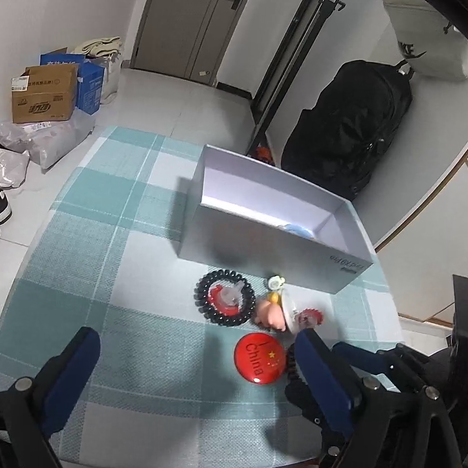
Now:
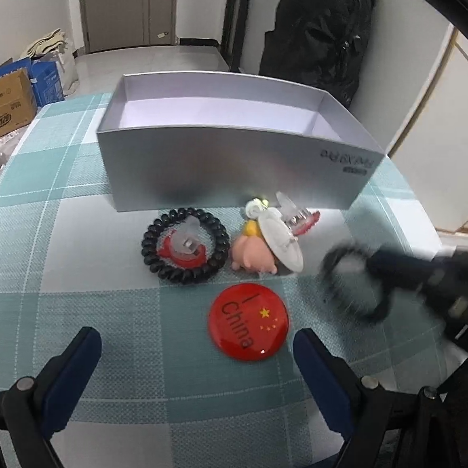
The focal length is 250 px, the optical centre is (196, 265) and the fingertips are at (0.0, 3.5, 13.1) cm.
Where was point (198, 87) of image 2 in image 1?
[254, 171]
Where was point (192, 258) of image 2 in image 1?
[231, 308]
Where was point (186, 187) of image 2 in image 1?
[233, 256]
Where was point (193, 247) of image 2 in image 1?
[235, 302]
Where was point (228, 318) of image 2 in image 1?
[248, 353]
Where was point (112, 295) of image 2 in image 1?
[171, 321]
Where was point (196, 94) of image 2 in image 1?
[250, 176]
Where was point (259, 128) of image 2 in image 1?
[295, 232]
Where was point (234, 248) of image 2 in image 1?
[259, 308]
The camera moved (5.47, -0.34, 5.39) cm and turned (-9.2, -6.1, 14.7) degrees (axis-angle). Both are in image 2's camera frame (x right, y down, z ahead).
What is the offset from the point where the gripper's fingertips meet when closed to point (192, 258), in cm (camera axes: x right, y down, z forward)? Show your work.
In image 1: (231, 308)
Lens distortion: small
With the camera's turn undone = (231, 308) rotated by (9.2, 6.1, -14.7) degrees = (263, 255)
Shift in x = 263 - 192 = 71 px
Pixels from centre = 263 - 196 = 67 px
Depth = (focal length * move right - pixels from centre * move ahead) / shift = (250 * 5.47 - 67 * 5.39) / 71 = (1367.5 - 361.13) / 71 = 1006.37 / 71 = 14.2 cm
Right of the camera = (x - centre x) * depth / focal length = (192 - 196) * 14.2 / 250 = -0.2 cm
Down from the camera = (y - centre y) * depth / focal length = (258 - 265) * 14.2 / 250 = -0.4 cm
Offset = (right, down, depth) - fingertips = (-0.2, -0.4, 14.2) - (0.0, 3.5, 13.1) = (-0.2, -3.9, 1.1) cm
Is that point where the fingertips would close? no
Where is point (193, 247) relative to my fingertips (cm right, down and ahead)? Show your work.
In image 1: (235, 302)
Lens distortion: small
With the camera's turn undone = (235, 302) rotated by (9.2, 6.1, -14.7) degrees = (265, 248)
Shift in x = 265 - 193 = 72 px
Pixels from centre = 265 - 196 = 69 px
Depth = (focal length * move right - pixels from centre * move ahead) / shift = (250 * 5.47 - 69 * 5.39) / 72 = (1367.5 - 371.91) / 72 = 995.59 / 72 = 13.8 cm
Right of the camera = (x - centre x) * depth / focal length = (193 - 196) * 13.8 / 250 = -0.2 cm
Down from the camera = (y - centre y) * depth / focal length = (247 - 265) * 13.8 / 250 = -1.0 cm
Offset = (right, down, depth) - fingertips = (-0.2, -1.0, 13.8) - (0.0, 3.5, 13.1) = (-0.2, -4.5, 0.7) cm
Is that point where the fingertips would close? no
